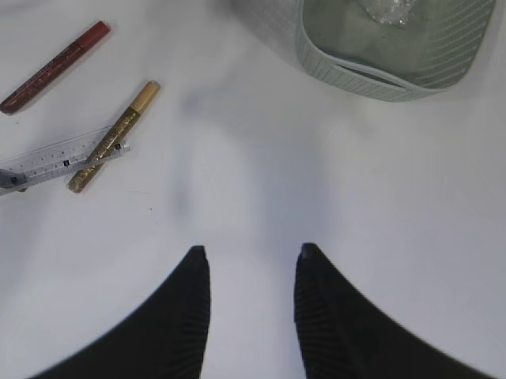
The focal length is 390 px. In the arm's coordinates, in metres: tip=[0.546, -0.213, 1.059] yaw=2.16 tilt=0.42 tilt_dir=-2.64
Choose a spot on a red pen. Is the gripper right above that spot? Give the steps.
Red pen: at (56, 68)
Spot straight below the gripper: (235, 198)
Offset right in the image ≈ -0.173 m
Offset up in the image ≈ 0.129 m
Image right, in the arm's axes = (cos(yaw), sin(yaw)) = (cos(2.16), sin(2.16)) = (-0.556, 0.831)
Image up, in the arm's axes = (-sin(yaw), cos(yaw)) = (-0.831, -0.556)
Move = offset right * image right + offset up * image up = -0.173 * (-0.556, 0.831) + 0.129 * (-0.831, -0.556) = (-0.011, -0.215) m
New position = tip + move = (0.546, -0.213) + (-0.011, -0.215) = (0.535, -0.428) m
Distance to move = sqrt((-0.011)^2 + (-0.215)^2) = 0.215 m
Lined up (within 0.02 m)? 0.215 >= 0.02, so no
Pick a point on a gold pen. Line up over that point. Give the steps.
Gold pen: at (115, 134)
Spot straight below the gripper: (235, 198)
Offset right in the image ≈ -0.116 m
Offset up in the image ≈ 0.064 m
Image right, in the arm's axes = (cos(yaw), sin(yaw)) = (cos(2.16), sin(2.16)) = (-0.556, 0.831)
Image up, in the arm's axes = (-sin(yaw), cos(yaw)) = (-0.831, -0.556)
Move = offset right * image right + offset up * image up = -0.116 * (-0.556, 0.831) + 0.064 * (-0.831, -0.556) = (0.011, -0.132) m
New position = tip + move = (0.546, -0.213) + (0.011, -0.132) = (0.557, -0.345) m
Distance to move = sqrt(0.011^2 + (-0.132)^2) = 0.132 m
Lined up before the move (within 0.02 m)? 0.132 >= 0.02, so no
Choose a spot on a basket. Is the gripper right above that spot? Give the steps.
Basket: at (379, 74)
Spot straight below the gripper: (235, 198)
Offset right in the image ≈ 0.113 m
Offset up in the image ≈ 0.104 m
Image right, in the arm's axes = (cos(yaw), sin(yaw)) = (cos(2.16), sin(2.16)) = (-0.556, 0.831)
Image up, in the arm's axes = (-sin(yaw), cos(yaw)) = (-0.831, -0.556)
Move = offset right * image right + offset up * image up = 0.113 * (-0.556, 0.831) + 0.104 * (-0.831, -0.556) = (-0.149, 0.036) m
New position = tip + move = (0.546, -0.213) + (-0.149, 0.036) = (0.397, -0.177) m
Distance to move = sqrt((-0.149)^2 + 0.036^2) = 0.153 m
Lined up (within 0.02 m)? 0.153 >= 0.02, so no
